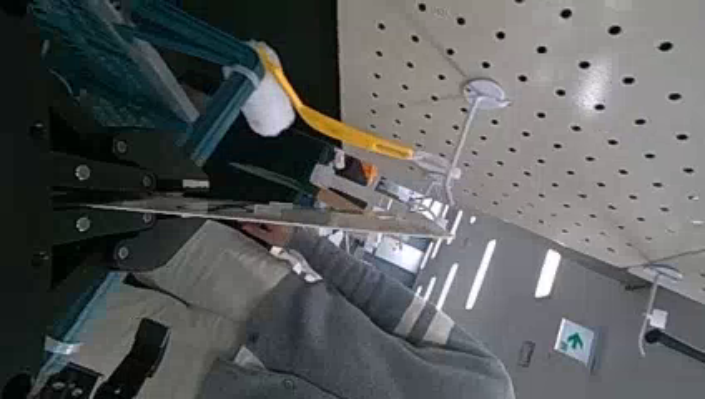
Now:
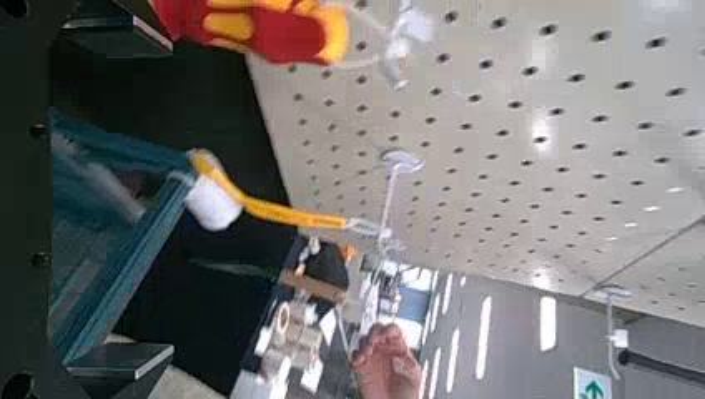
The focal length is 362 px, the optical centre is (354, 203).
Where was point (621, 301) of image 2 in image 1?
[667, 282]
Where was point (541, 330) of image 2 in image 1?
[539, 278]
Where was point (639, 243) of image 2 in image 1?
out of view
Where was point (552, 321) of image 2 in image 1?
[552, 273]
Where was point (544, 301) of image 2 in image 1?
[549, 254]
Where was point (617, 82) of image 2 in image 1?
out of view
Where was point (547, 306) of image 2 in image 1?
[551, 259]
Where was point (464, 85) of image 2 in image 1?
[607, 12]
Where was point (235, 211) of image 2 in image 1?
[289, 119]
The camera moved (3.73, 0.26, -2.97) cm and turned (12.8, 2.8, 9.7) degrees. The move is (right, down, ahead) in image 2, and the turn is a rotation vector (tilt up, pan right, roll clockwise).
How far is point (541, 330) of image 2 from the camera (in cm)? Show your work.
Match in image 1: (539, 278)
Lens distortion: small
Without the rotation = (539, 278) rotated by (-12.8, -2.8, -9.7) degrees = (545, 331)
Disparity in x = 545 - 541 = 4 px, too small to triangulate
Depth by eye ≈ 274.0 cm
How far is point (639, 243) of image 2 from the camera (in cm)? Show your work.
Match in image 1: out of view, so can't triangulate
Depth by eye ≈ 35.5 cm
